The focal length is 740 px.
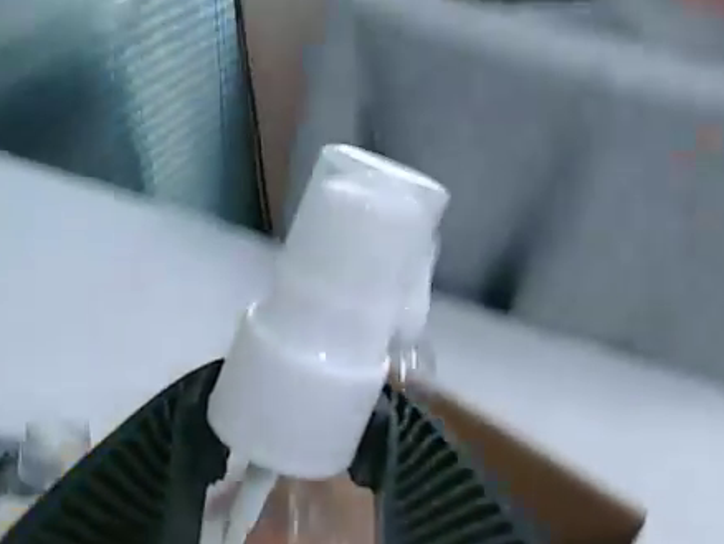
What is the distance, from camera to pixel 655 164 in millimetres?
495

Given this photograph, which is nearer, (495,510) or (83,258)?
(495,510)

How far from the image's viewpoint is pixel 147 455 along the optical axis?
10.7 cm

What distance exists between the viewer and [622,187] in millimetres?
508

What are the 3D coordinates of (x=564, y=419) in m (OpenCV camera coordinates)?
(0.147, 0.107, 0.547)

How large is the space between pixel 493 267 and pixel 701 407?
182mm

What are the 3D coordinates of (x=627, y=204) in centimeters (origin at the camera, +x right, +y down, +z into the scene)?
(17.6, -4.5, 51.4)

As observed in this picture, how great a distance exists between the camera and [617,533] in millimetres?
409

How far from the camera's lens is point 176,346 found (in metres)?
0.56

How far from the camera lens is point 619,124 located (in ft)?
1.62

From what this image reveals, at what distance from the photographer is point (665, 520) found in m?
0.47

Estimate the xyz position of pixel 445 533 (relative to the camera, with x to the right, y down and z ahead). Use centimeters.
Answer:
(1.1, 3.4, 9.6)

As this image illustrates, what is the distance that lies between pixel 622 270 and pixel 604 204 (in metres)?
0.06

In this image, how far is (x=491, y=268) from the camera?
0.60 metres

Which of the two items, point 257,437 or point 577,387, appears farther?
point 577,387

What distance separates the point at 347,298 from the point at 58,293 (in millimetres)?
530

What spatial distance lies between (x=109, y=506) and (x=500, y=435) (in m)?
0.38

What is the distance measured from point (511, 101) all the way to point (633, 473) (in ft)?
0.86

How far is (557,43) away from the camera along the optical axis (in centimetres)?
50.7

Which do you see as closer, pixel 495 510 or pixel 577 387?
pixel 495 510

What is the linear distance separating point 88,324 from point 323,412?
1.600ft
